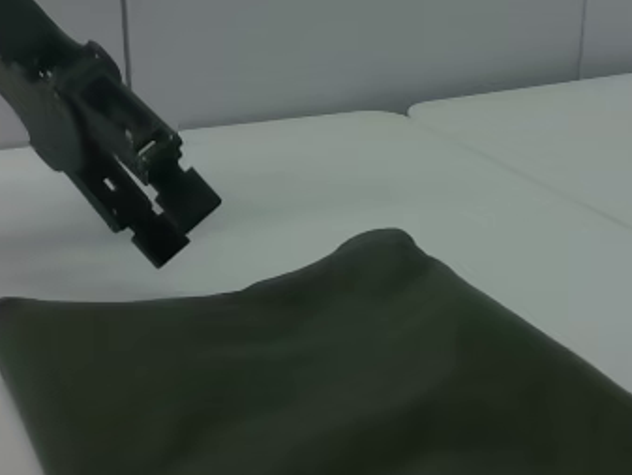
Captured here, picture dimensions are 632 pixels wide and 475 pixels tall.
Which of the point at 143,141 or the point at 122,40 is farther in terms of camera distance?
the point at 122,40

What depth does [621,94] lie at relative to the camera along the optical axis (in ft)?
2.965

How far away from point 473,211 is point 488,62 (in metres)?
0.294

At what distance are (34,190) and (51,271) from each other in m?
0.126

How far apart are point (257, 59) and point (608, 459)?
19.63 inches

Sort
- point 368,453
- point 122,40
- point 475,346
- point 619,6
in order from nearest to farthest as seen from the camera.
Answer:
point 368,453 < point 475,346 < point 122,40 < point 619,6

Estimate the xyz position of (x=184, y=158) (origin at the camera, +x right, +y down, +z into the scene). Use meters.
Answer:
(-0.087, -0.052, 0.755)

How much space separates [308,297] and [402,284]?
0.046 meters

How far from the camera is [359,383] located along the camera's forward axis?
44.6cm

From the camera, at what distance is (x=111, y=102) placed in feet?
1.598

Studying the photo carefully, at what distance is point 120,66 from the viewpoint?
2.588 feet

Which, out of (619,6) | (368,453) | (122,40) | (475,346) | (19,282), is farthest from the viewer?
(619,6)

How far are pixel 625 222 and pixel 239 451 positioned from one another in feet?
1.052

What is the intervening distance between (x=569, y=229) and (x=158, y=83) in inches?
12.80

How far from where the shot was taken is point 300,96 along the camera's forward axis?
856mm

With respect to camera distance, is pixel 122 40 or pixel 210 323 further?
pixel 122 40

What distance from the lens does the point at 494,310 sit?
0.507 m

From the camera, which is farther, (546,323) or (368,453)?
(546,323)

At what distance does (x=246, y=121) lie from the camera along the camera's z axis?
84.1 cm

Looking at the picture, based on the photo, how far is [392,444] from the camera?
0.408 m

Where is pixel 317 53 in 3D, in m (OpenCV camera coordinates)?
(0.001, -0.139, 0.850)

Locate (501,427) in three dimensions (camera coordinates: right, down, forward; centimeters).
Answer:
(6.9, 7.0, 42.0)

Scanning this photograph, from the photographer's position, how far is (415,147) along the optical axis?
0.777 m
